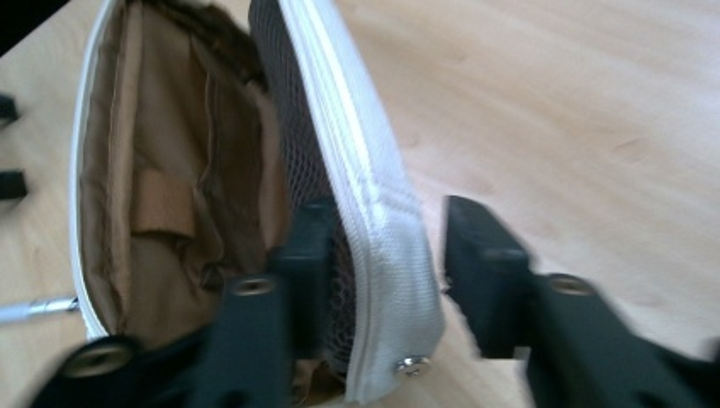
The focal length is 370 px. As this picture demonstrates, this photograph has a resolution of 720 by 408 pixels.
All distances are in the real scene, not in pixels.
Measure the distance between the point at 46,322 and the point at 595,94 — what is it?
0.351 m

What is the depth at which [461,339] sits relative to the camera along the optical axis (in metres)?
0.166

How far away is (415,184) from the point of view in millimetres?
202

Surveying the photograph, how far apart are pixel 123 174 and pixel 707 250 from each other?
0.756 ft

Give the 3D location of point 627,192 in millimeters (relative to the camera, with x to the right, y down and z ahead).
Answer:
(126, -5, 172)

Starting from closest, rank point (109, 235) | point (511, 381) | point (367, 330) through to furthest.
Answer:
point (367, 330)
point (109, 235)
point (511, 381)

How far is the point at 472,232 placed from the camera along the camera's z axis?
8.1 centimetres

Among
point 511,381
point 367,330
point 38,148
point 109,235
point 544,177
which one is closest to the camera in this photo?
point 367,330

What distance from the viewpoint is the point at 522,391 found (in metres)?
0.152

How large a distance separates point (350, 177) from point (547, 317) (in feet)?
0.155

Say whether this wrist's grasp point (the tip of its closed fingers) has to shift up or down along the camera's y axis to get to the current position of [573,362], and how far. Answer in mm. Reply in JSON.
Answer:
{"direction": "down", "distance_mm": 17}

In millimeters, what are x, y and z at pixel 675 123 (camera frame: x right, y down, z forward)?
(155, -39, 180)

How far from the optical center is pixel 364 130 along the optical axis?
0.330 ft

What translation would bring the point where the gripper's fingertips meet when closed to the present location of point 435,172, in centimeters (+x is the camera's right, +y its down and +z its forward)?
(3.3, -2.4, 9.0)

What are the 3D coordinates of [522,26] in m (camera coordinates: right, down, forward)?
(0.101, -0.110, 0.228)

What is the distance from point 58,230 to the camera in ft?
0.851

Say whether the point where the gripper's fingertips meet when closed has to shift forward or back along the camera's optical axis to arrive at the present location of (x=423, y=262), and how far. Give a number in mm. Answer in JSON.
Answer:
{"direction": "back", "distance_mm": 33}

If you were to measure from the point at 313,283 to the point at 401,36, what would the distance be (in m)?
0.222

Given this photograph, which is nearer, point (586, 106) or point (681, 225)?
point (681, 225)

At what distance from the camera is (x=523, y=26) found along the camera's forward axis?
0.745 feet

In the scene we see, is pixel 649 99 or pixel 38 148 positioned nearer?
pixel 649 99

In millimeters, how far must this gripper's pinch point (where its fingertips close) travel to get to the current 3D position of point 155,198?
83

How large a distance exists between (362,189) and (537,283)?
0.133 feet

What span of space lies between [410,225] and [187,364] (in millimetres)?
49

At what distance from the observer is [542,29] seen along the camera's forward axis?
0.223 m

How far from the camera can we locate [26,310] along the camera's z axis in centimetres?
23.6

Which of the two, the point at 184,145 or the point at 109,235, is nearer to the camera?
the point at 109,235
